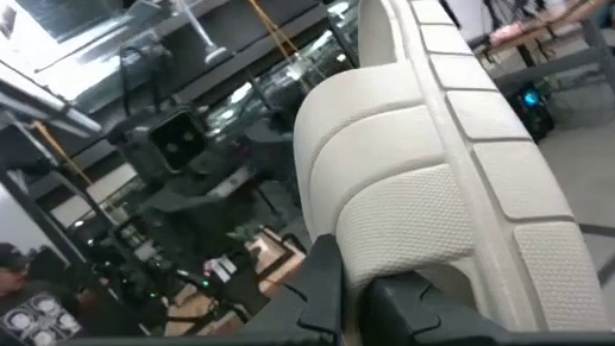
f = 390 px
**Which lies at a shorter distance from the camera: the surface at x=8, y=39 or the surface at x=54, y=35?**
surface at x=54, y=35

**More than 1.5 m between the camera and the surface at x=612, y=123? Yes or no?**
yes

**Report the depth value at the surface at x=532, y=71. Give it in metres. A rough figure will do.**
3.3

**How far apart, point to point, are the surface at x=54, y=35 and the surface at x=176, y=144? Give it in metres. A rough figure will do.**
2.6

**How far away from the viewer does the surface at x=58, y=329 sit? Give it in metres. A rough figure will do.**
1.9

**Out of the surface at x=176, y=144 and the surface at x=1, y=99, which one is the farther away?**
surface at x=1, y=99

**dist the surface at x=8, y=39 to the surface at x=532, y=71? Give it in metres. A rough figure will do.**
4.1

